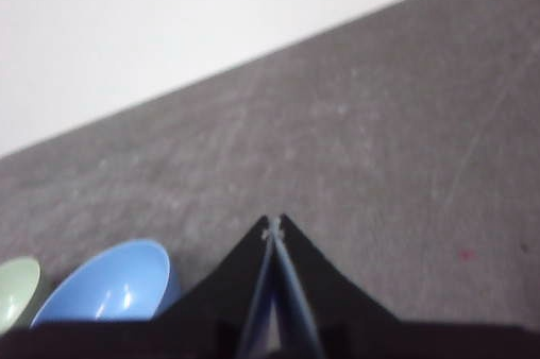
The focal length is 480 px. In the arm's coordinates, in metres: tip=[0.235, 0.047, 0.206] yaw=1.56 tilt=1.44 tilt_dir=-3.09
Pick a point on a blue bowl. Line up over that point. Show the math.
Blue bowl: pixel (107, 286)
Spot straight below the gripper: below the picture
Error right in the picture ≈ -0.238 m
Error up in the picture ≈ 0.212 m
Picture right, in the arm's axes = (cos(yaw), sin(yaw)) = (cos(1.56), sin(1.56)) = (0.011, 1.000)
Picture up, in the arm's axes = (-sin(yaw), cos(yaw)) = (-1.000, 0.011)
Move = error right × picture right + error up × picture up = -0.238 × (0.011, 1.000) + 0.212 × (-1.000, 0.011) = (-0.215, -0.236) m
Goal = tip + move = (0.235, 0.047) + (-0.215, -0.236) = (0.020, -0.189) m
Length of the move = √((-0.215)² + (-0.236)²) = 0.319 m
Already lined up (within 0.02 m)? 0.319 ≥ 0.02, so no
